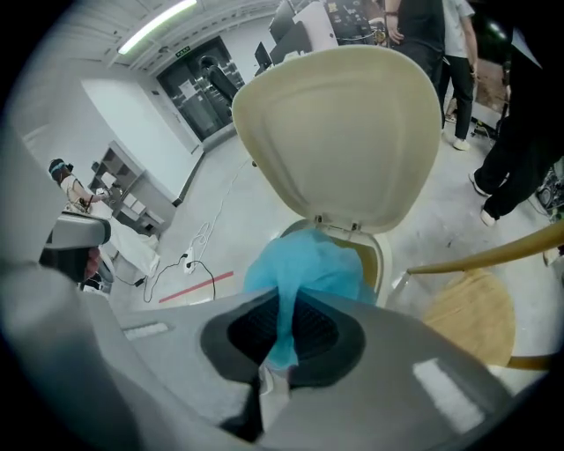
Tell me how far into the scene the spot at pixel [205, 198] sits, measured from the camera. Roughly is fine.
1.42 m
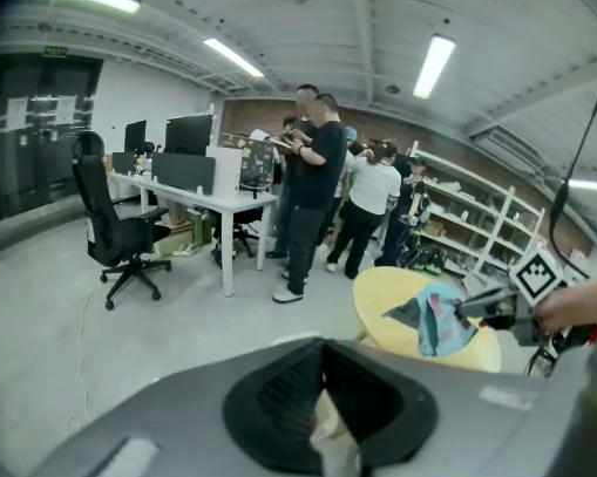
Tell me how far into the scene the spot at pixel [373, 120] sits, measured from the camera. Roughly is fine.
3.02 m
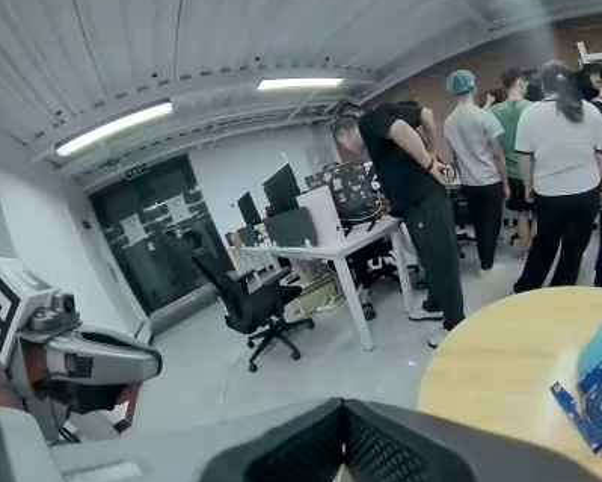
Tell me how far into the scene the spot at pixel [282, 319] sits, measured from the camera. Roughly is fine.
2.13 m
